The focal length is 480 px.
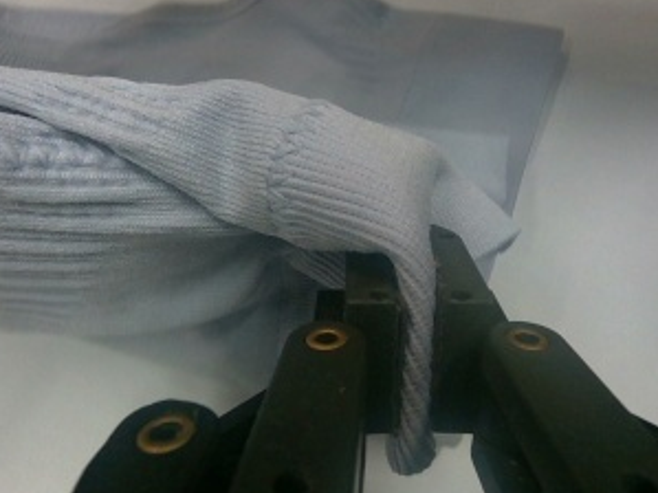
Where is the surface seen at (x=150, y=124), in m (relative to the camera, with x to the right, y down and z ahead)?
(-0.038, -0.026, 0.104)

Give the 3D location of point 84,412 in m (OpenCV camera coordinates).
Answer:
(-0.092, 0.063, 0.184)

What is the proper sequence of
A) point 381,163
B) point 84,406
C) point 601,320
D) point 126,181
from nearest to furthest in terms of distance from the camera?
point 381,163
point 126,181
point 601,320
point 84,406

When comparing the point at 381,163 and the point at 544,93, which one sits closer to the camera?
the point at 381,163

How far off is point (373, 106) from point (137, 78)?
114 millimetres

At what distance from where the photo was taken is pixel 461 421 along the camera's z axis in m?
0.082

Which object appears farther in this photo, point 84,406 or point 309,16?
point 309,16

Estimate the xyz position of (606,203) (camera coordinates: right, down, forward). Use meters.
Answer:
(0.109, -0.017, 0.181)

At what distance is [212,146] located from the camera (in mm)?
101

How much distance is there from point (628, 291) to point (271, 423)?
0.522 feet

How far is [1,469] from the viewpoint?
181 millimetres

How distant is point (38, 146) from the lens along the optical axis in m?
0.113

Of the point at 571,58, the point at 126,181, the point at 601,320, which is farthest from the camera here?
the point at 571,58

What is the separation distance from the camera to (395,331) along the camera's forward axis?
3.16 inches

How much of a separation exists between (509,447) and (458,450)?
0.103 metres

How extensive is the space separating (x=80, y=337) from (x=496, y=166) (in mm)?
182

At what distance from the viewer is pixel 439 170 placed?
0.119 meters

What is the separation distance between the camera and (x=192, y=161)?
0.337ft

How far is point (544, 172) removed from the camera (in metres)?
0.191

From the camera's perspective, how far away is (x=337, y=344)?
0.242 ft

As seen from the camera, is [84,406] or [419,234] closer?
[419,234]

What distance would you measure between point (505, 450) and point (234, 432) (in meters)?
0.038

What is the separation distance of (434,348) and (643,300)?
125 mm
